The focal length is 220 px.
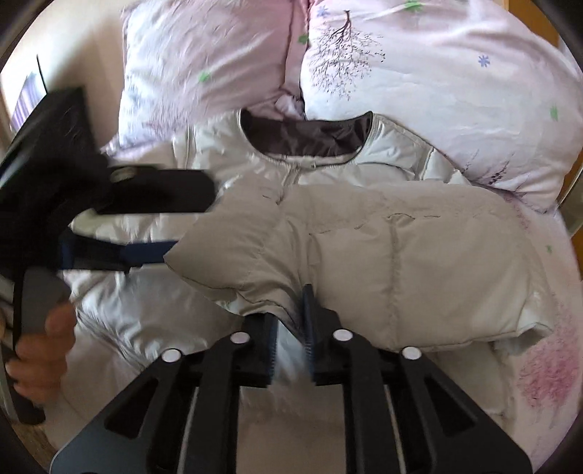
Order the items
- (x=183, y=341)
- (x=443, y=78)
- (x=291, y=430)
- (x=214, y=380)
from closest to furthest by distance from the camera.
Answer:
1. (x=214, y=380)
2. (x=291, y=430)
3. (x=183, y=341)
4. (x=443, y=78)

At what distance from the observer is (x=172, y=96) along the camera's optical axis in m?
0.30

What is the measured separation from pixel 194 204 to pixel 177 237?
148 millimetres

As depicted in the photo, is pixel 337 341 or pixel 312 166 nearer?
pixel 337 341

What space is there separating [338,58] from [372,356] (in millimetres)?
318

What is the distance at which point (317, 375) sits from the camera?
6.4 cm

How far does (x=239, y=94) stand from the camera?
308 mm

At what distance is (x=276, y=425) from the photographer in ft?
0.32

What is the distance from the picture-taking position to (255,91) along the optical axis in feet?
1.03

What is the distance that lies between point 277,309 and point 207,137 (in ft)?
0.94

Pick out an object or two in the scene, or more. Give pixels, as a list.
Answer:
- bed sheet [547, 365]

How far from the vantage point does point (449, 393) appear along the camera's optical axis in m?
0.04

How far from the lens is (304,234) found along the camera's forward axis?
151 millimetres

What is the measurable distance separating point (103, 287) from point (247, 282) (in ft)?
0.54

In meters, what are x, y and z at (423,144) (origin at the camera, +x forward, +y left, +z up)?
(0.236, -0.172, 0.121)

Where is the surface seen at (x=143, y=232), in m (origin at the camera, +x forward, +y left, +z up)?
(0.220, 0.169, 0.007)

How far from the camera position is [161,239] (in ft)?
0.70

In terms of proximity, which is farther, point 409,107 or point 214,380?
point 409,107
